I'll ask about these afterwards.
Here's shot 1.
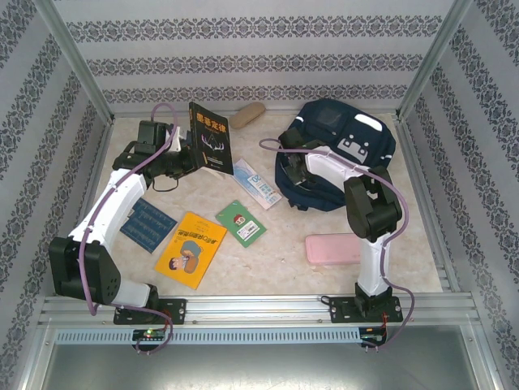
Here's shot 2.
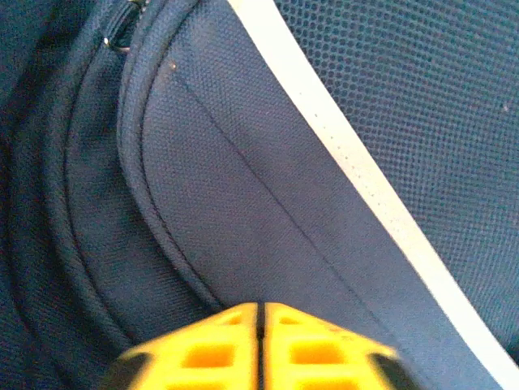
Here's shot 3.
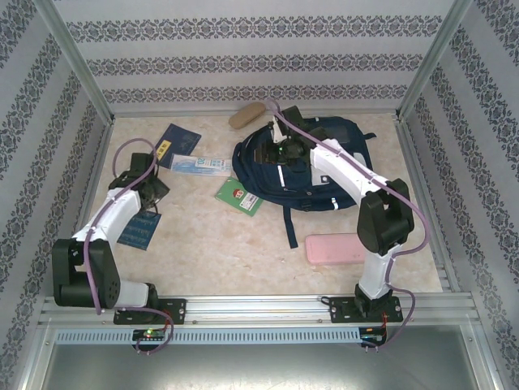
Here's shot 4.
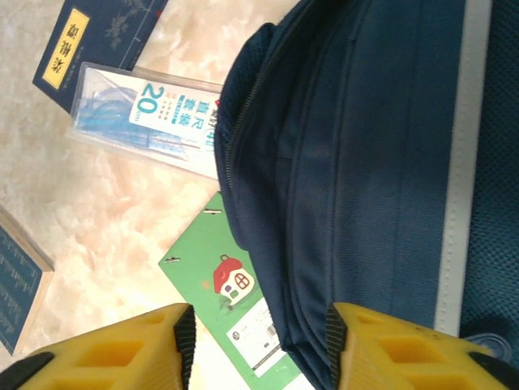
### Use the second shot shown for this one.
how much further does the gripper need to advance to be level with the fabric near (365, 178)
Approximately 1.9 centimetres.

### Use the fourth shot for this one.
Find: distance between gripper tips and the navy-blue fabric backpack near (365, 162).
Approximately 10.3 centimetres.

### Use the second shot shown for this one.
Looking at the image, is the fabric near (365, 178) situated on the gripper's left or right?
Right.

